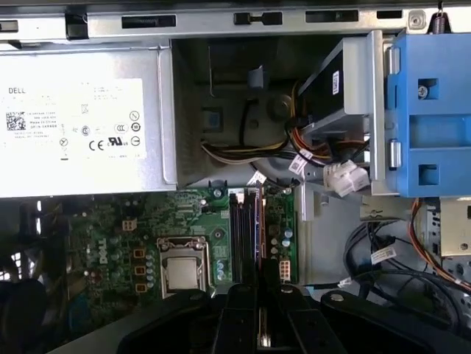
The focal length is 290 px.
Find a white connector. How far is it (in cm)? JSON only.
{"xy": [349, 178], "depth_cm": 18.2}
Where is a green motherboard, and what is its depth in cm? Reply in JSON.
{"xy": [140, 247], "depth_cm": 30.0}
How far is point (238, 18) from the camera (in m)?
0.14
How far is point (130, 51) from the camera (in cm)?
15.4
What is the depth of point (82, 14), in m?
0.14
